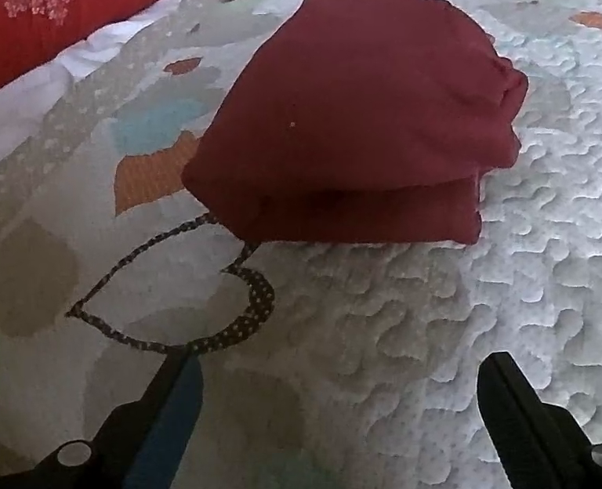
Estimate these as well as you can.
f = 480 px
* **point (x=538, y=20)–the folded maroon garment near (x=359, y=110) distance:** 35.8 centimetres.
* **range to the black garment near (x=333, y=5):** Not in view.
